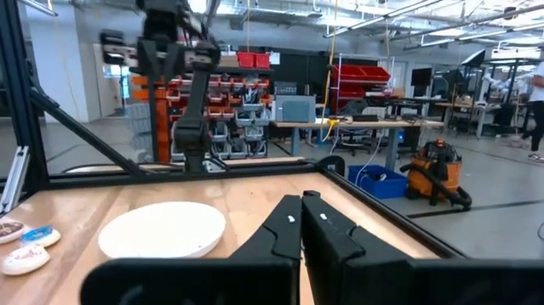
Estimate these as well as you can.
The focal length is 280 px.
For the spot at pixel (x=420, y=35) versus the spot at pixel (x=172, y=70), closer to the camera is the spot at pixel (x=172, y=70).
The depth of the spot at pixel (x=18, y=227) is forty-seven centimetres.
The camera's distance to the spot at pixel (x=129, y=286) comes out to four centimetres.
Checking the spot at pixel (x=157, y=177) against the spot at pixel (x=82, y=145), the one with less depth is the spot at pixel (x=157, y=177).
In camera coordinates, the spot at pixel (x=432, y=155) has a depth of two hundred sixty-nine centimetres.
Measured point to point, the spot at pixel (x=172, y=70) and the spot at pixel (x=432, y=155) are two hundred eighty-four centimetres apart.
